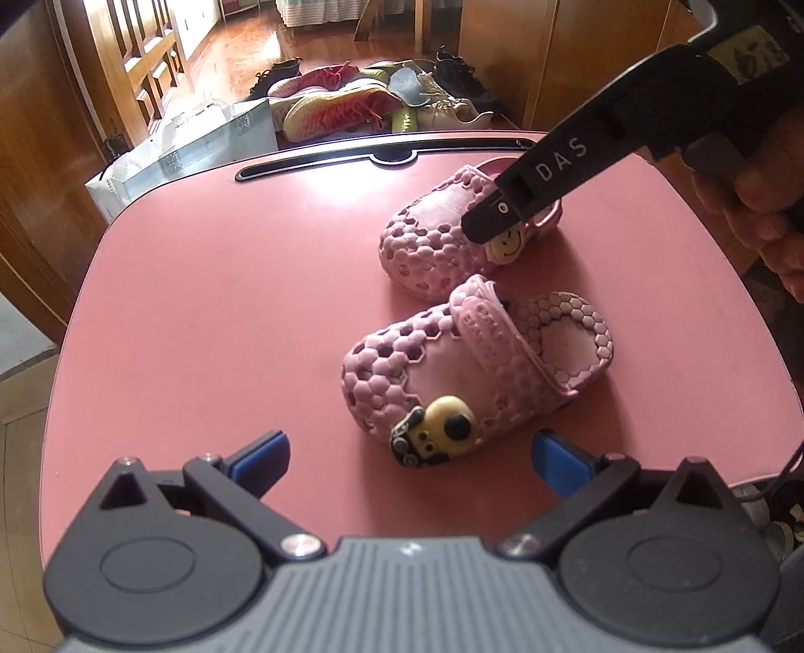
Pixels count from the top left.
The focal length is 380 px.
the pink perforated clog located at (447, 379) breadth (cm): 6.3
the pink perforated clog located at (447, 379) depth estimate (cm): 15.7
